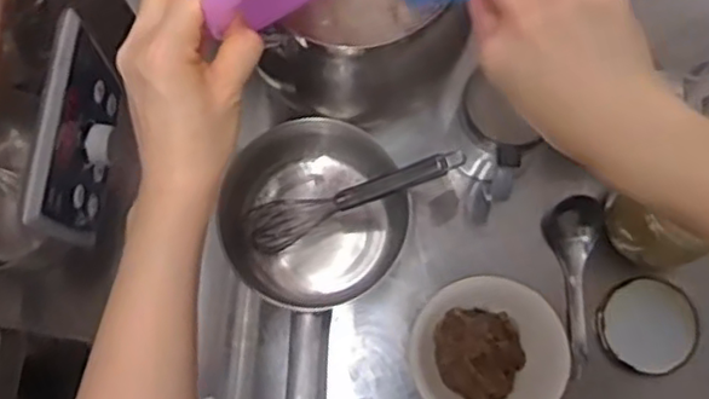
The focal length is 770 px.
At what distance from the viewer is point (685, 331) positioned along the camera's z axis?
680 millimetres

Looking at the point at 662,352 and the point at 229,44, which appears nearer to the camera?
the point at 229,44

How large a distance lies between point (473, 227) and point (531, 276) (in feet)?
0.228

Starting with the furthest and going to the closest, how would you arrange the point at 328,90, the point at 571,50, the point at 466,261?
the point at 466,261
the point at 328,90
the point at 571,50

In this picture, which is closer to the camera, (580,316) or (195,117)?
(195,117)

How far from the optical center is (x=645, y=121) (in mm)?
388

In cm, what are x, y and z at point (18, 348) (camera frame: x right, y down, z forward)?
(-19.8, 8.8, 44.9)

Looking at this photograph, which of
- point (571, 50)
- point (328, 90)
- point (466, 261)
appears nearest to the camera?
point (571, 50)

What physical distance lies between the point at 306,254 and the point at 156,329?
0.320 metres

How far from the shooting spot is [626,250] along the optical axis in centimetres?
67.2

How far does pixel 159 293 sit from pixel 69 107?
134mm

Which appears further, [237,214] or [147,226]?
[237,214]

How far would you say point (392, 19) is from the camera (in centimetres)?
65.6

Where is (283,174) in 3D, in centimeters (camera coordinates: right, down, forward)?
(-6.7, -2.3, 72.1)

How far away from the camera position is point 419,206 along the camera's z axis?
702mm

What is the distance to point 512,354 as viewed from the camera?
2.012 feet

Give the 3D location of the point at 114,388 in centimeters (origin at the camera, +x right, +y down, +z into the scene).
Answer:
(-11.7, 9.3, 37.3)

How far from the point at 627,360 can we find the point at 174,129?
18.28 inches

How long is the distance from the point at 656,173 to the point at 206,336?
478 mm

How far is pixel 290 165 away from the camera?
0.722m

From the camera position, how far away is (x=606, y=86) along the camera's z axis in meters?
0.392

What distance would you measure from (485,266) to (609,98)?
343 millimetres

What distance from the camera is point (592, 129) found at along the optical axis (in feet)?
1.314
